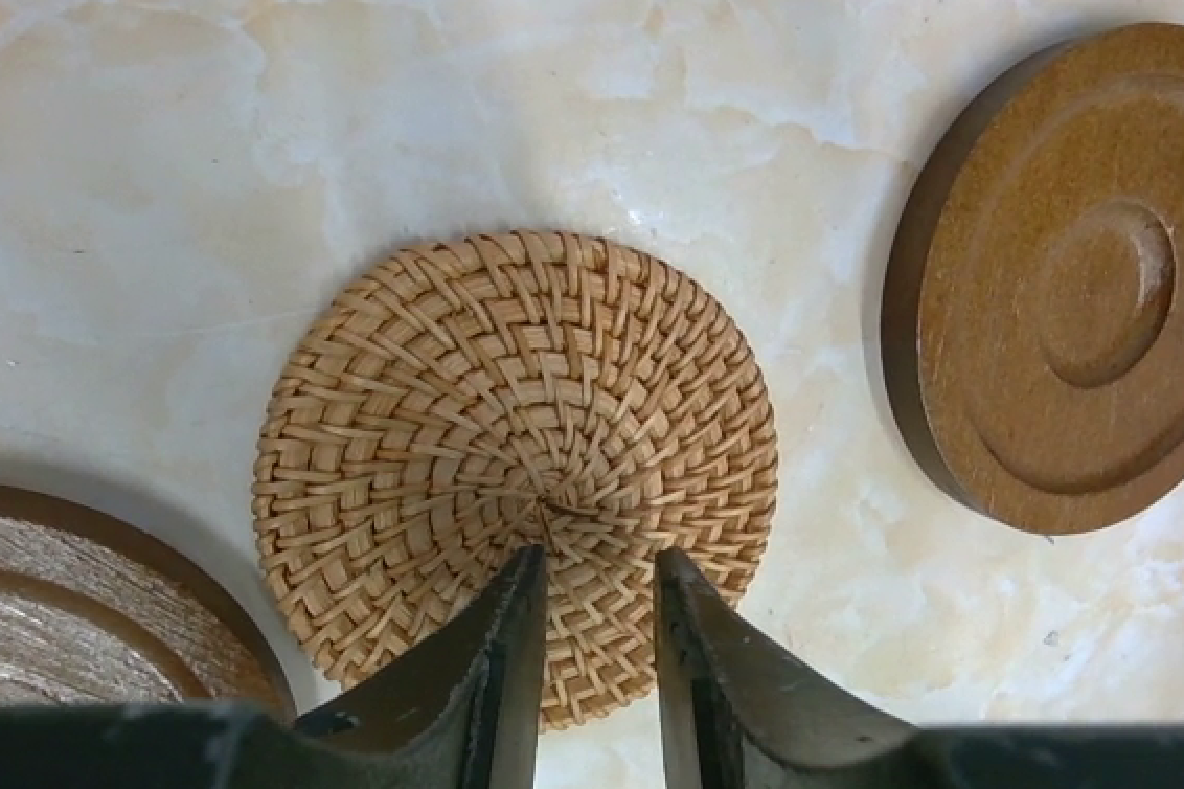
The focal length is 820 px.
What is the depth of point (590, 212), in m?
0.146
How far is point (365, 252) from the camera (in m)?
0.135
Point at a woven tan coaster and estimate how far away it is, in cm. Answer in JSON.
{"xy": [496, 394], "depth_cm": 14.2}
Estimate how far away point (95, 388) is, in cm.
12.8
